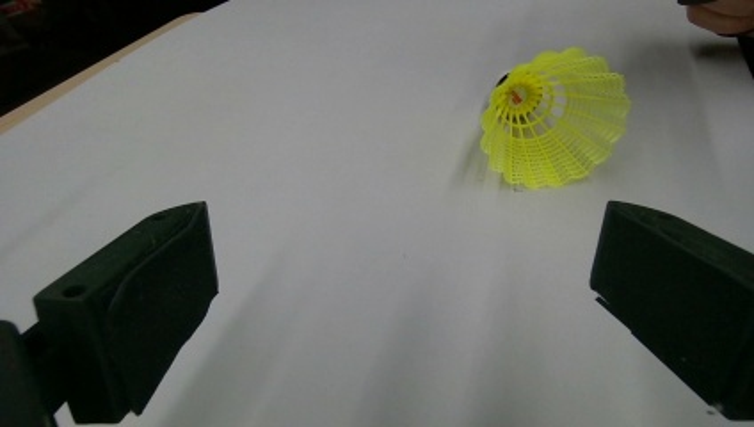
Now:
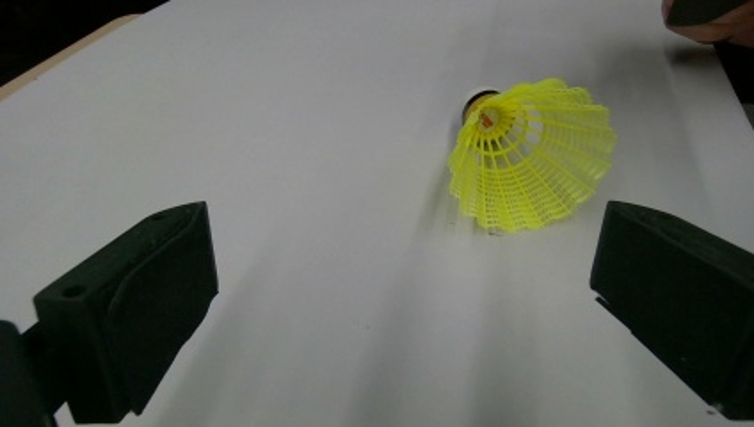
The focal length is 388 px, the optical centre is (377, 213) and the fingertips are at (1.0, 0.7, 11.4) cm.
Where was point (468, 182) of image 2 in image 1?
[497, 145]
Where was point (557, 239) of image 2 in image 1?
[574, 197]
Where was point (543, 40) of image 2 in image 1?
[573, 34]
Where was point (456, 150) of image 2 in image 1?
[487, 111]
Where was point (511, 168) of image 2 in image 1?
[536, 138]
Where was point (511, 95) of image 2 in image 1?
[538, 68]
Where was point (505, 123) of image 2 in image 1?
[533, 100]
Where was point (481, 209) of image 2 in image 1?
[507, 168]
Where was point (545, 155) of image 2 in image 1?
[567, 126]
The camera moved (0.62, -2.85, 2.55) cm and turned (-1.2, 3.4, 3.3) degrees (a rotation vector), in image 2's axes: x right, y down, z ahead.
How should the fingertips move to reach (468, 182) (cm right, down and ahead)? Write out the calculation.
Match in image 1: (497, 145)
Lens distortion: small
Without the rotation = (497, 145) rotated by (1.2, -3.4, -3.3) degrees = (468, 132)
Shift in y = 132 - 182 = -50 px
Pixels from centre = 132 - 213 = -81 px
Depth = (focal length * move down - pixels from centre * move ahead) / shift = (388 * (-2.85) - (-81) * 2.55) / (-50) = (-1105.8 - (-206.55)) / (-50) = -899.25 / (-50) = 18.0 cm
Right of the camera = (x - centre x) * depth / focal length = (468 - 377) * 18.0 / 388 = 4.2 cm
Down from the camera = (y - centre y) * depth / focal length = (182 - 213) * 18.0 / 388 = -1.4 cm
Offset = (right, down, depth) - fingertips = (4.2, -1.4, 18.0) - (1.0, 0.7, 11.4) = (3.2, -2.1, 6.6) cm
Would closing now pinch that exact spot? no
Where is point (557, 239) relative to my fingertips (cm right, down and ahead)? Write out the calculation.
Match in image 1: (574, 197)
Lens distortion: small
Without the rotation = (574, 197) rotated by (1.2, -3.4, -3.3) degrees = (545, 179)
Shift in y = 179 - 239 = -60 px
Pixels from centre = 179 - 213 = -34 px
Depth = (focal length * move down - pixels from centre * move ahead) / shift = (388 * (-2.85) - (-34) * 2.55) / (-60) = (-1105.8 - (-86.7)) / (-60) = -1019.1 / (-60) = 17.0 cm
Right of the camera = (x - centre x) * depth / focal length = (557 - 377) * 17.0 / 388 = 7.9 cm
Down from the camera = (y - centre y) * depth / focal length = (239 - 213) * 17.0 / 388 = 1.1 cm
Offset = (right, down, depth) - fingertips = (7.9, 1.1, 17.0) - (1.0, 0.7, 11.4) = (6.9, 0.4, 5.6) cm
Would closing now pinch that exact spot? no
